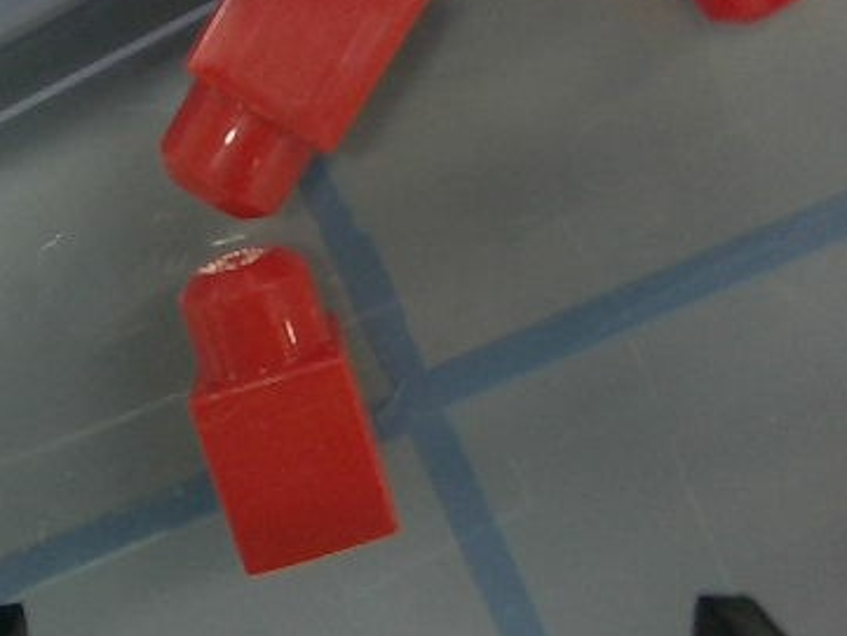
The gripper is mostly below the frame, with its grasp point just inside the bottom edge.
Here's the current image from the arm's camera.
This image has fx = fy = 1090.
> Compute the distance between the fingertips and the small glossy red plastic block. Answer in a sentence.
The fingertips are 47 millimetres from the small glossy red plastic block.
